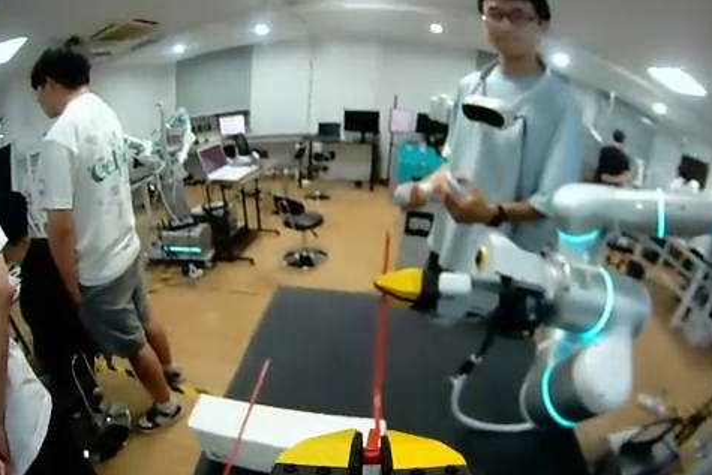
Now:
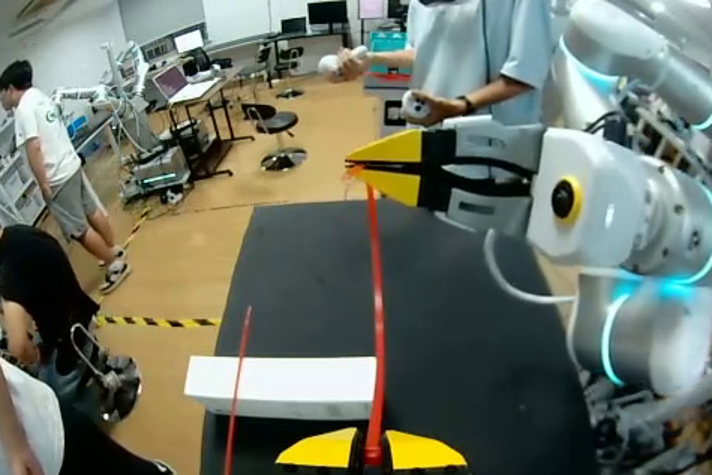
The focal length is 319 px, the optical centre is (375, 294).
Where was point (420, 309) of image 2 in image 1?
[428, 393]
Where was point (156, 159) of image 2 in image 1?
[185, 230]
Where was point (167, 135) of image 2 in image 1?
[198, 211]
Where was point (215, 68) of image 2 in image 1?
[253, 155]
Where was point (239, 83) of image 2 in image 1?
[272, 177]
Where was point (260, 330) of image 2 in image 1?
[270, 393]
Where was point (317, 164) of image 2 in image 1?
[335, 268]
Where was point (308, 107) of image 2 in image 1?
[333, 211]
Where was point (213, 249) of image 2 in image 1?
[225, 329]
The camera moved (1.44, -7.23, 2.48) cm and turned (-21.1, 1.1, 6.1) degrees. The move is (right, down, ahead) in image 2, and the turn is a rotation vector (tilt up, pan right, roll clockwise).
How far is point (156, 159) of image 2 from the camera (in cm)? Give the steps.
Match in image 1: (185, 230)
Lens distortion: too large to triangulate
Depth by eye ~ 189.8 cm
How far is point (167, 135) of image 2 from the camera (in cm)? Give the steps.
Match in image 1: (198, 211)
Lens distortion: too large to triangulate
Depth by eye ~ 213.9 cm
